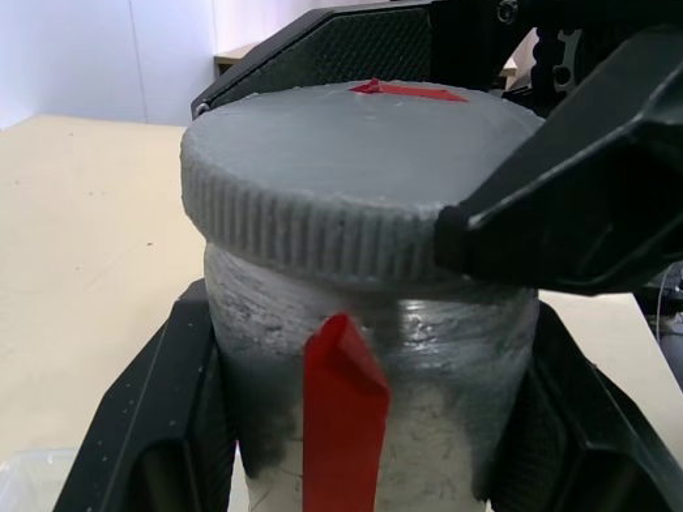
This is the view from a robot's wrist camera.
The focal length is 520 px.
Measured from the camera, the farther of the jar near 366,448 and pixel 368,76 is pixel 368,76.
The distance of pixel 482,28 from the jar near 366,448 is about 3.5 inches.
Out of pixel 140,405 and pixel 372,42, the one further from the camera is pixel 372,42.
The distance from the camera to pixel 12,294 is 13.2 inches.
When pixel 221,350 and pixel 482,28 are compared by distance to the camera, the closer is pixel 221,350.
